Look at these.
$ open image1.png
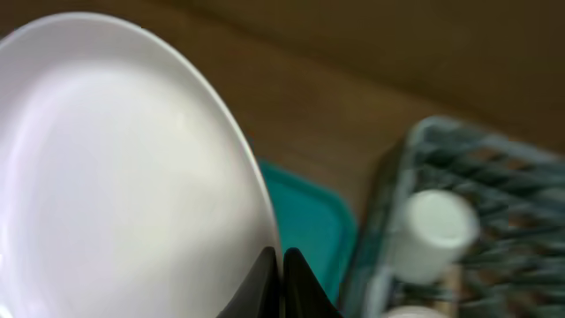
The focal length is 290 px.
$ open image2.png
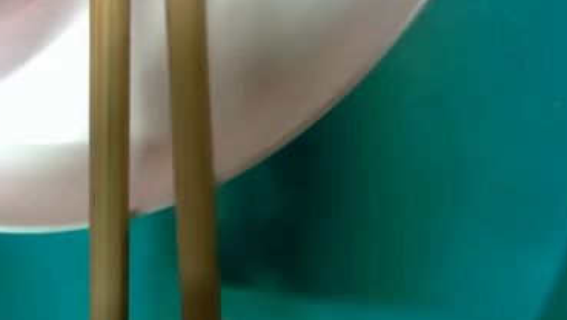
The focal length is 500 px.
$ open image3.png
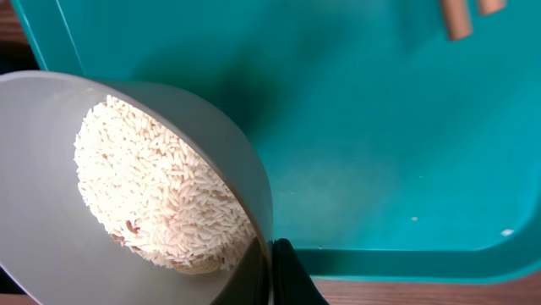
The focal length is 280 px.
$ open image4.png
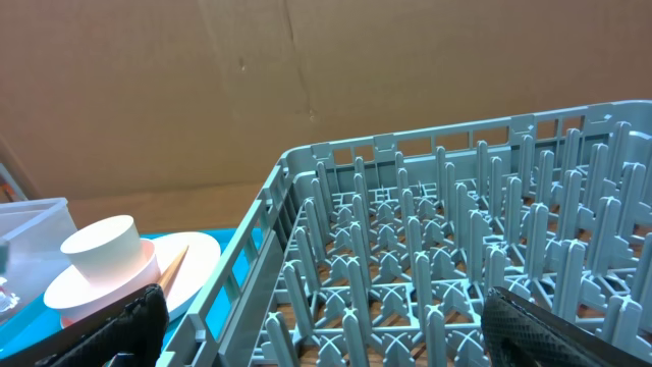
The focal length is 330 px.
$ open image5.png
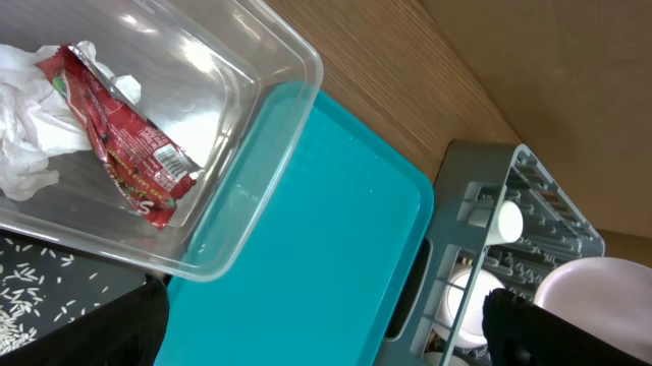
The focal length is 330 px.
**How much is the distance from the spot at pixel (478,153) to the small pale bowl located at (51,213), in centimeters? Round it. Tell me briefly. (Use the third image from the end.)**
Roughly 22 centimetres.

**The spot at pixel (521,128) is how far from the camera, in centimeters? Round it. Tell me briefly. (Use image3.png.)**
Depth: 15 centimetres.

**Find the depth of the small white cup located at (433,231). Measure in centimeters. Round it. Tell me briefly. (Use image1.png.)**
23 centimetres or so.

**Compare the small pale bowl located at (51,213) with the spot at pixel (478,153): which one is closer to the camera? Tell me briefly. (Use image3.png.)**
The small pale bowl located at (51,213), by the look of it.

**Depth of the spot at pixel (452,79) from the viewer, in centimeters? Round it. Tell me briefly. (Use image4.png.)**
Close to 53 centimetres.

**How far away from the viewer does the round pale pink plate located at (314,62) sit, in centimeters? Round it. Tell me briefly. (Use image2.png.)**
Looks like 10 centimetres.

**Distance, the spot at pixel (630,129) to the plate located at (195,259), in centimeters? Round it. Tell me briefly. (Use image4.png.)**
Best guess: 58 centimetres.

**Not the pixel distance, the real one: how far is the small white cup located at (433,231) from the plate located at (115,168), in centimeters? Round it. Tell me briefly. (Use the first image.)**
Roughly 23 centimetres.

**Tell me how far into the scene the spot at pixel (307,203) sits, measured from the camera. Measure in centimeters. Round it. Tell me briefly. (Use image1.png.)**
I'd estimate 34 centimetres.

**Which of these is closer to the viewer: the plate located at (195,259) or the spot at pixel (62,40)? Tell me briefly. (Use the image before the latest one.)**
The closer one is the plate located at (195,259).

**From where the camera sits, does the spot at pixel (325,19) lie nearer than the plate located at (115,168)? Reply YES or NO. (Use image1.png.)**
NO

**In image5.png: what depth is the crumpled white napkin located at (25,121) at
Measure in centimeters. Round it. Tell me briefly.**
Maybe 21 centimetres.

